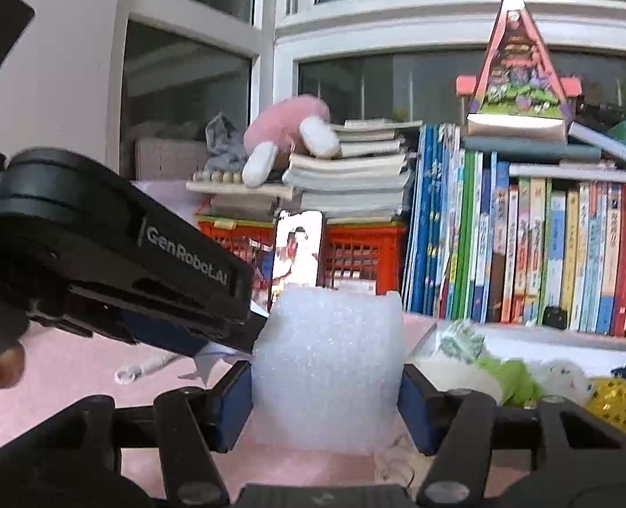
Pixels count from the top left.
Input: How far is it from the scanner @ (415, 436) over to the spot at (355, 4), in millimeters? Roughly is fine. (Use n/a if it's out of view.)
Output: n/a
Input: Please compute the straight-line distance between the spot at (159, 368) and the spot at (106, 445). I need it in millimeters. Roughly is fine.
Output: roughly 386mm
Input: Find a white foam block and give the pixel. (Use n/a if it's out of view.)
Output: (327, 368)
